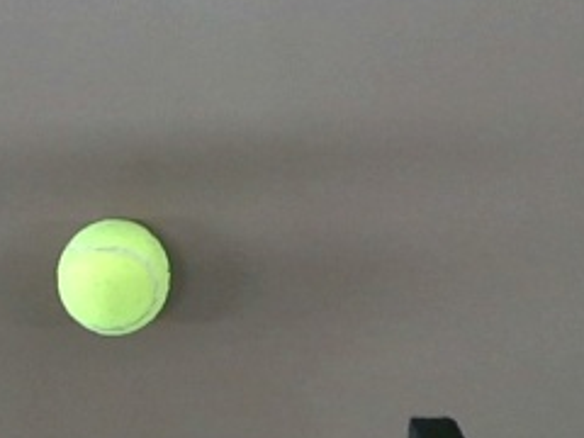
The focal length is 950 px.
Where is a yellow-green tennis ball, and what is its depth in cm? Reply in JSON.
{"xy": [115, 273], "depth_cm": 54.1}
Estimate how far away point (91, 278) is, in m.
0.54
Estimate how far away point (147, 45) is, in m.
0.57
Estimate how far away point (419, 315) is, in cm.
60.2
